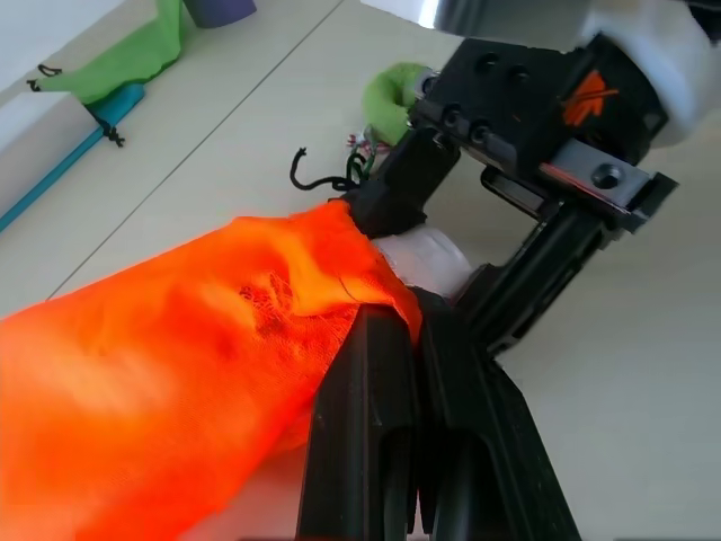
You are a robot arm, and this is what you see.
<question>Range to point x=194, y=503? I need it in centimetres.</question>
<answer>12.2</answer>
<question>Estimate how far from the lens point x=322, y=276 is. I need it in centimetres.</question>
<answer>9.2</answer>
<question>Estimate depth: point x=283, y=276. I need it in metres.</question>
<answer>0.114</answer>
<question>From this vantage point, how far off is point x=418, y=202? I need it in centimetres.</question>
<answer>16.1</answer>
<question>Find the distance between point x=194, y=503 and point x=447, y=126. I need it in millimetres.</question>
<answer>126</answer>
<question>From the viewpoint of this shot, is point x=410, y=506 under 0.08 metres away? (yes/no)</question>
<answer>Yes</answer>
